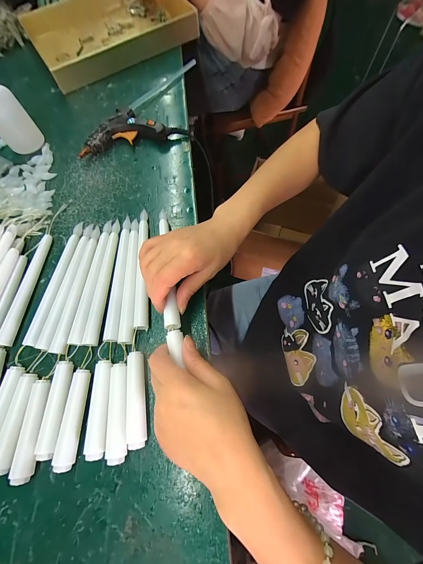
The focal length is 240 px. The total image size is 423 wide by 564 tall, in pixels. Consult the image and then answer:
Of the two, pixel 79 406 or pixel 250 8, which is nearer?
pixel 79 406

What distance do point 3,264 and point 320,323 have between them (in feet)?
1.371

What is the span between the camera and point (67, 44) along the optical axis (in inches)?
19.65

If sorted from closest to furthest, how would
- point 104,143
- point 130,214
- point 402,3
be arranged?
1. point 130,214
2. point 104,143
3. point 402,3

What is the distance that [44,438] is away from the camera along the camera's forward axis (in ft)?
0.761

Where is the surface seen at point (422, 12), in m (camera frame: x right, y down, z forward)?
(1.096, -1.401, 1.258)

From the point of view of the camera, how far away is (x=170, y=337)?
23.7 cm

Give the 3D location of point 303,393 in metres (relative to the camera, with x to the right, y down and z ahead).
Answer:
(0.140, 0.169, 0.368)

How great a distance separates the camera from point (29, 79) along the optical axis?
0.494 meters

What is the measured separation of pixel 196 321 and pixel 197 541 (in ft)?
0.642

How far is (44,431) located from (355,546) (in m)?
1.077

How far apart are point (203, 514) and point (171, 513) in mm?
29

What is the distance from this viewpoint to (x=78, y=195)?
1.206ft

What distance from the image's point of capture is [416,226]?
18.9 cm

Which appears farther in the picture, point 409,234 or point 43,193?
point 43,193

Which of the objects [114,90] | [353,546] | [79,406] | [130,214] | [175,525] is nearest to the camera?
[175,525]

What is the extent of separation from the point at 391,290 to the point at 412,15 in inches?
76.71

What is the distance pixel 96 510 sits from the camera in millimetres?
223

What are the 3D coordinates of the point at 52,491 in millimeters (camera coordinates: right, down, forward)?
(-151, 199, 230)

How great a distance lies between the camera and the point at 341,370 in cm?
28.8

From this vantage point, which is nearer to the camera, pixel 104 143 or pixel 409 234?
pixel 409 234

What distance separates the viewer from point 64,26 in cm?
51.7

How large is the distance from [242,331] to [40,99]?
588mm
